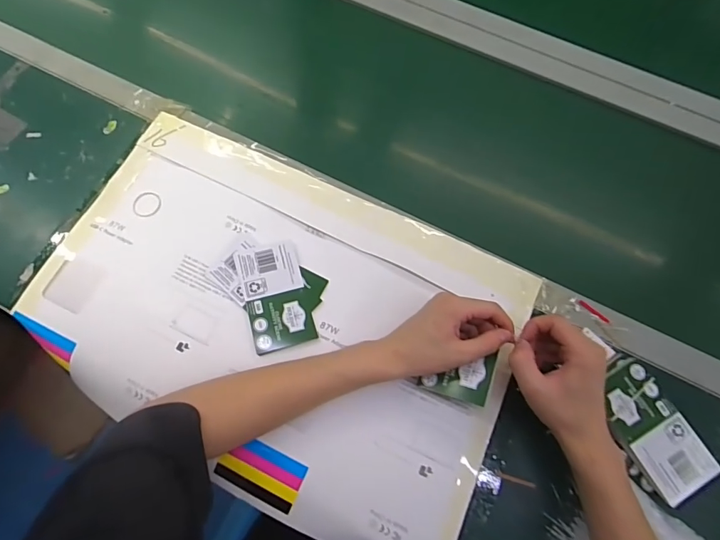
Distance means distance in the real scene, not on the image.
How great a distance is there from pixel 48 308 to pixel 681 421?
27.55 inches

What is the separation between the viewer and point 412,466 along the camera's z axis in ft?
1.481

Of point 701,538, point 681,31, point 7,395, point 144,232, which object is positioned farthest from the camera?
point 7,395

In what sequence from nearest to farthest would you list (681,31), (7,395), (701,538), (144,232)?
(701,538), (144,232), (681,31), (7,395)

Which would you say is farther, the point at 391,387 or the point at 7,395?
the point at 7,395

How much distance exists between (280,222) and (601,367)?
1.218ft

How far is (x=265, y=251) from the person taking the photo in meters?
0.514

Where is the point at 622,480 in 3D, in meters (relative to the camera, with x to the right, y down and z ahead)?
(0.235, 0.190, 0.408)

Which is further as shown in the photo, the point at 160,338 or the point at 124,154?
the point at 124,154

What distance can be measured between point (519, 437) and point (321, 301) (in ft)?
0.840

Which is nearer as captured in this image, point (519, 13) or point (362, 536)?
point (362, 536)

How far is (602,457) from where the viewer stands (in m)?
0.408

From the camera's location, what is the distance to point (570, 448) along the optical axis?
1.363 feet

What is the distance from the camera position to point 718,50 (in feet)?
3.106

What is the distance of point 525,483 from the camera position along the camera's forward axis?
1.487 ft

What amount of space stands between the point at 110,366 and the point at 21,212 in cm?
24.6

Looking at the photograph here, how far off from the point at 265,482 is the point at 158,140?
0.447 m

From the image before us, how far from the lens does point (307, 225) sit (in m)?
0.535

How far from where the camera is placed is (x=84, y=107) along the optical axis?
1.885 ft

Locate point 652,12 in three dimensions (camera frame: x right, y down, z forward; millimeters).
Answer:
(596, -529, 933)

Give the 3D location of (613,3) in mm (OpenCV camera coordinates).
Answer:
(525, -559, 945)

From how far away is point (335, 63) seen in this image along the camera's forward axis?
124.0cm

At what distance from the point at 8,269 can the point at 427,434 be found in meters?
0.526
